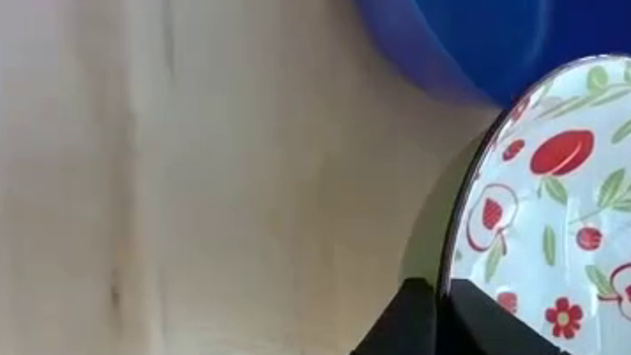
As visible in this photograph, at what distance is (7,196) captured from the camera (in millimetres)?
151

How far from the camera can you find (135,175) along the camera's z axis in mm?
163

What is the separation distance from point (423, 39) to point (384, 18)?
0.02 metres

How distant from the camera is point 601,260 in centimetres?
15.5

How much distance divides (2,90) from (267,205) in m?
0.07

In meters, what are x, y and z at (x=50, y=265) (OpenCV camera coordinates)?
(-0.066, 0.023, 0.154)

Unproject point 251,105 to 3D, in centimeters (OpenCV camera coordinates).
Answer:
(-1.8, -2.1, 17.7)

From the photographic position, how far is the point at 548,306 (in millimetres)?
149

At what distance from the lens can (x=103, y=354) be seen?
158 mm

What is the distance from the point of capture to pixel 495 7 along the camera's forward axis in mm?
217

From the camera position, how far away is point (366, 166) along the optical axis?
0.632 ft

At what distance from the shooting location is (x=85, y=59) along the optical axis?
159 mm

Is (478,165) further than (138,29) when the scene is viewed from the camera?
No

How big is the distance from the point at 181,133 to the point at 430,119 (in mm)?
86

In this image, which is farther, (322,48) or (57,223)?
(322,48)

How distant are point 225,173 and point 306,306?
48 mm

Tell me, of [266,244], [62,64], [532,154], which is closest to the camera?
[532,154]

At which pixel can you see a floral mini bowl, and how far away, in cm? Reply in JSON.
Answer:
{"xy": [610, 253], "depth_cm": 15.5}
